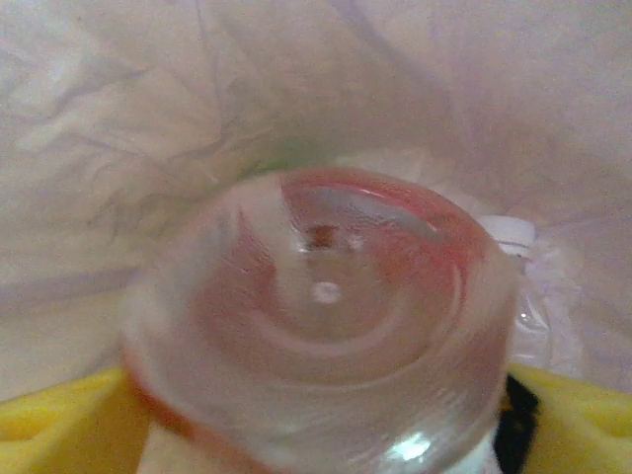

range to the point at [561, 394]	7 cm.
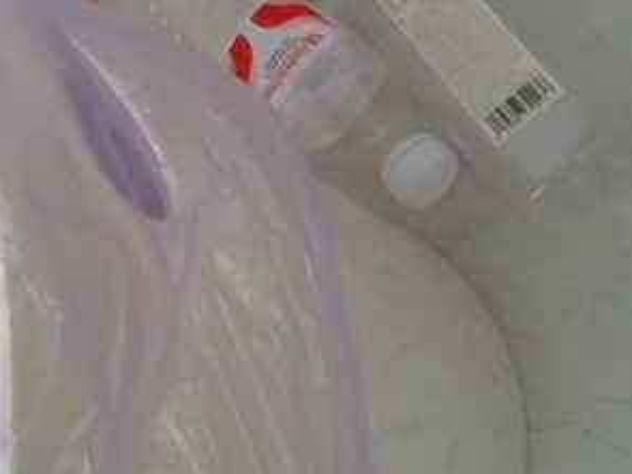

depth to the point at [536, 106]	33 cm.
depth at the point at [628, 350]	36 cm.
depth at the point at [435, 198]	38 cm.
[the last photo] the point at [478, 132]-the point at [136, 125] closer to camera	The point at [136, 125].
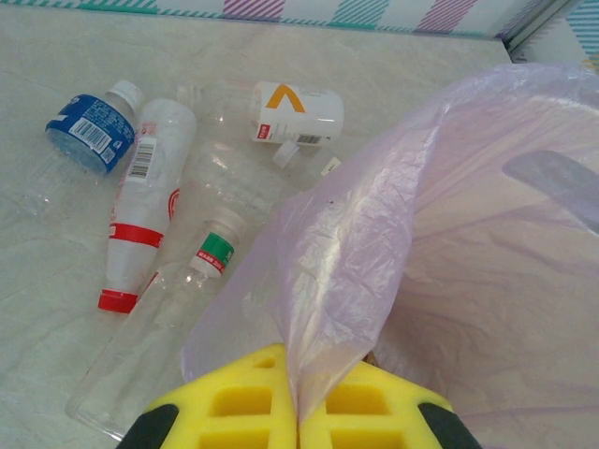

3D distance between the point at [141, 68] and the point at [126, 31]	6 cm.
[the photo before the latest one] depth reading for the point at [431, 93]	36 cm.
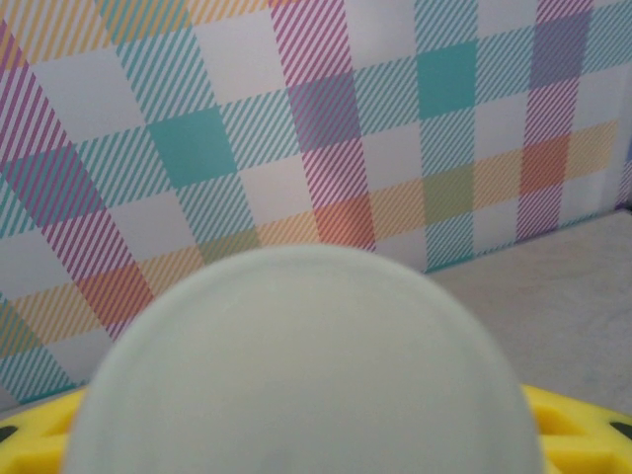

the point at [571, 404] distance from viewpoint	7 cm.
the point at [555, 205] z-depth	69 cm.
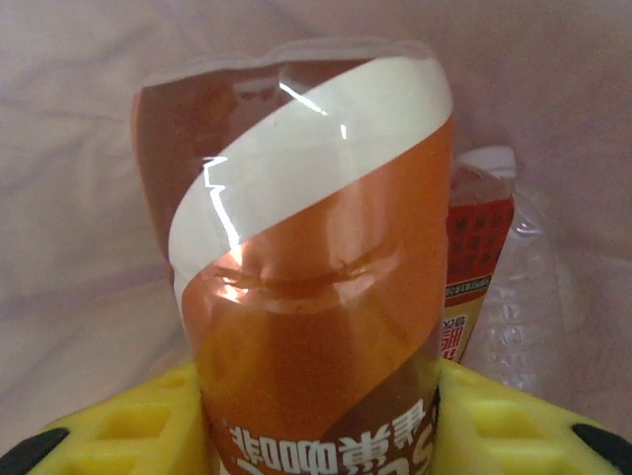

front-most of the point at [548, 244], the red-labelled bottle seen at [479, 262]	The red-labelled bottle seen at [479, 262].
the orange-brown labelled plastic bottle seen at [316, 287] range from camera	6 cm.
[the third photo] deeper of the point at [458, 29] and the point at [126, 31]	The point at [458, 29].
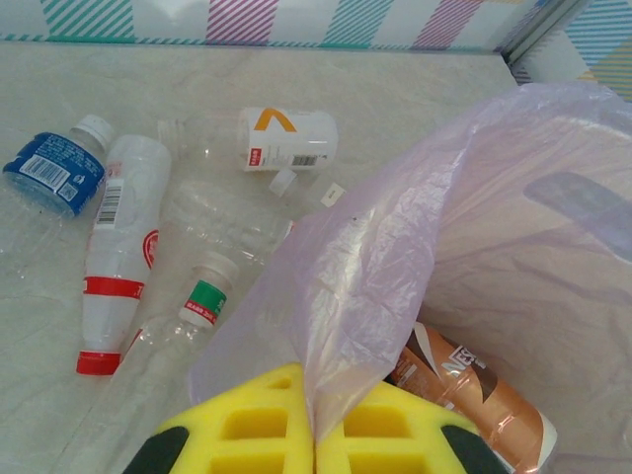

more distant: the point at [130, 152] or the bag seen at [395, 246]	The point at [130, 152].
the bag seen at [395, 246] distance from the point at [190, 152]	38 cm.
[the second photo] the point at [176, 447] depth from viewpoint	12 cm.
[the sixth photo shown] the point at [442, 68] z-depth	64 cm.
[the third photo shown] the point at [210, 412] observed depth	6 cm.
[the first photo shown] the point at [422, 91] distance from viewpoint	22 cm.
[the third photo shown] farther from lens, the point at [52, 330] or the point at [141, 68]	The point at [141, 68].
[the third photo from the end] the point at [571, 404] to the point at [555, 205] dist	74 cm.
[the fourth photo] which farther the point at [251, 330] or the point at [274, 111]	The point at [274, 111].
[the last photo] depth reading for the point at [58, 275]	34 cm.
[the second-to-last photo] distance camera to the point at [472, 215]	16 cm.
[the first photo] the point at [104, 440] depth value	7 cm.
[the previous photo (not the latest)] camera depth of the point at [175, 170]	6 cm.
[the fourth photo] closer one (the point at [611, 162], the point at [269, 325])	The point at [269, 325].
